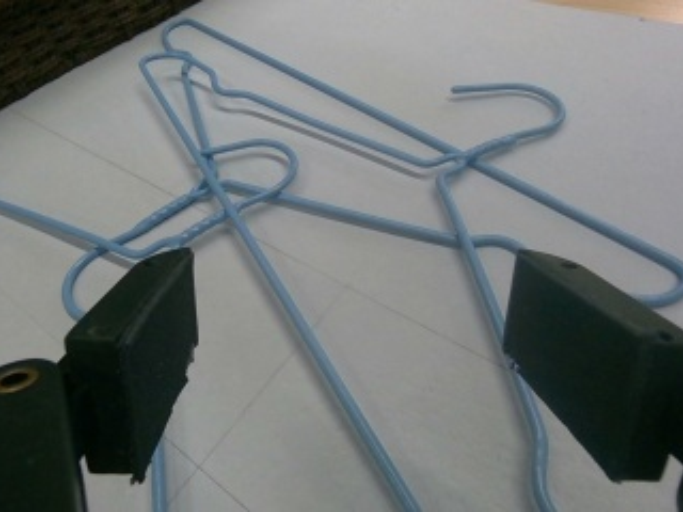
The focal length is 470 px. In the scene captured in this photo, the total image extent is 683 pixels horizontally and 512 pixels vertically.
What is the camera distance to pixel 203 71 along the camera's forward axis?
0.33 m

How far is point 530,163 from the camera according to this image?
24.9 cm

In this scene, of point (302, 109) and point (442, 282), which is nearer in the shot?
point (442, 282)

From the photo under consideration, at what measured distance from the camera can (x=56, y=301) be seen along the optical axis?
20.7cm

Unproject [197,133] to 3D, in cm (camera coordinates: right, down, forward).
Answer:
(-9.0, -7.6, 28.3)

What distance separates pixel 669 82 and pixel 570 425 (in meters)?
0.29

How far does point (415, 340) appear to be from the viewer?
18.7 cm

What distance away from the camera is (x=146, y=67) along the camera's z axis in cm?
33.9

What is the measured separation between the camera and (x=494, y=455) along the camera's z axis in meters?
0.16

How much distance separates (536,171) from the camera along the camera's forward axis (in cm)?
24.5

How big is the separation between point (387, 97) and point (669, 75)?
0.550 ft

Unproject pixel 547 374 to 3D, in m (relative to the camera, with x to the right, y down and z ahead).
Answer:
(0.038, 0.022, 0.089)

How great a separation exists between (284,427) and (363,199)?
12.1 centimetres

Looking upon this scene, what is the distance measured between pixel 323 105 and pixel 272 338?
0.548ft

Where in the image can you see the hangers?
(284, 201)

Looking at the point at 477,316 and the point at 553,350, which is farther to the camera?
the point at 477,316

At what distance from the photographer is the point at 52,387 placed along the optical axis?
5.9 centimetres

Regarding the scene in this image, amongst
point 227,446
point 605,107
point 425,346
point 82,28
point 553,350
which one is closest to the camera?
point 553,350
